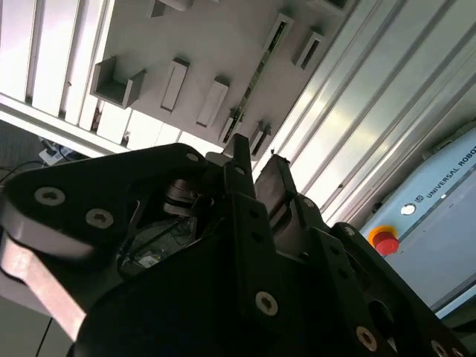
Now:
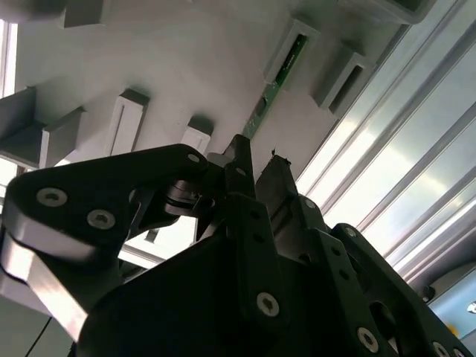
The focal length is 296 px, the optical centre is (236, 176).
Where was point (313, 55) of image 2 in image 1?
[291, 35]
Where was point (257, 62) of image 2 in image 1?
[257, 39]
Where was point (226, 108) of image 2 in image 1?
[238, 70]
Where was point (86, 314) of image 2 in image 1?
on the gripper
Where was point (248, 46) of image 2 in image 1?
[252, 29]
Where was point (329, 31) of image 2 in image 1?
[301, 20]
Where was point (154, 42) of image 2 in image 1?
[194, 27]
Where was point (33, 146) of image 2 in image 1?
[116, 91]
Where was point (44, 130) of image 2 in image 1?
[129, 80]
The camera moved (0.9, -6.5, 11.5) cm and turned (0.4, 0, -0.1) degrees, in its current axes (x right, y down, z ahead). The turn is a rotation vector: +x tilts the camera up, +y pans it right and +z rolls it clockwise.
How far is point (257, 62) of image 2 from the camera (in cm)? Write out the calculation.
In image 1: (257, 39)
Lens distortion: small
Without the rotation = (257, 39) rotated by (-0.4, 0, 0.1) degrees = (257, 42)
Disparity in y = 42 - 62 = -20 px
Pixels from centre = 42 - 176 = -134 px
Depth = (focal length * move down - pixels from centre * move ahead) / disparity = (296 * (-6.5) - (-134) * 11.5) / (-20) = (-1924 - (-1541)) / (-20) = -383 / (-20) = 19.1 cm
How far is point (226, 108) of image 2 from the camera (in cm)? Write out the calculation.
In image 1: (238, 70)
Lens distortion: small
Without the rotation = (238, 70) rotated by (-0.4, 0, 0.1) degrees = (238, 72)
Disparity in y = 72 - 108 = -36 px
Pixels from centre = 72 - 176 = -104 px
Depth = (focal length * move down - pixels from centre * move ahead) / disparity = (296 * (-6.5) - (-104) * 11.5) / (-36) = (-1924 - (-1196)) / (-36) = -728 / (-36) = 20.2 cm
